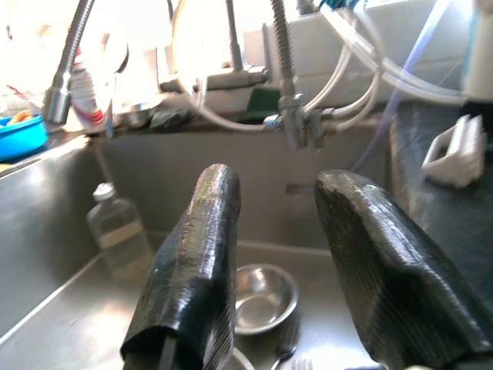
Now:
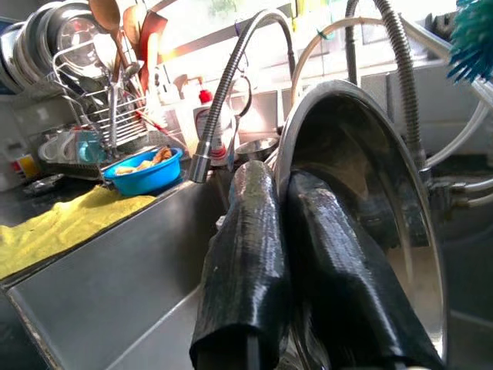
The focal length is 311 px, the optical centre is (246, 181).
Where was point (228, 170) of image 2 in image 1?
[107, 137]
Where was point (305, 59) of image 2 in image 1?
[183, 4]
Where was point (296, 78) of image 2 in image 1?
[176, 25]
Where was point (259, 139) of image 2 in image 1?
[142, 102]
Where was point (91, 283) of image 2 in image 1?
out of view
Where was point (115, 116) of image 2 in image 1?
out of view
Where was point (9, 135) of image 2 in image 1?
out of view
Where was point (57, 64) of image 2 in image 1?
out of view
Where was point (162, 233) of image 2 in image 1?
[23, 211]
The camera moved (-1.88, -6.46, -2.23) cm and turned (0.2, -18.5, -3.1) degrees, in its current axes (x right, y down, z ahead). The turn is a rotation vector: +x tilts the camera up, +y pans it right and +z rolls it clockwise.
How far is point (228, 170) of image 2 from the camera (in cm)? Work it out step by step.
In image 1: (107, 137)
Lens distortion: small
Without the rotation = (107, 137) rotated by (-0.2, 18.5, 3.1) degrees = (218, 137)
Parallax in y = 137 - 170 = -33 px
Pixels from centre = 137 - 181 = -44 px
Depth = (focal length * move down - pixels from centre * move ahead) / parallax = (311 * (-6.46) - (-44) * (-2.23)) / (-33) = (-2009.06 - 98.12) / (-33) = -2107.18 / (-33) = 63.9 cm
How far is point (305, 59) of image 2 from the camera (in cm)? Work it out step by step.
In image 1: (183, 4)
Lens distortion: small
Without the rotation = (183, 4) rotated by (-0.2, 18.5, 3.1) degrees = (294, 6)
Parallax in y = 6 - 59 = -53 px
Pixels from centre = 6 - 181 = -175 px
Depth = (focal length * move down - pixels from centre * move ahead) / parallax = (311 * (-6.46) - (-175) * (-2.23)) / (-53) = (-2009.06 - 390.25) / (-53) = -2399.31 / (-53) = 45.3 cm
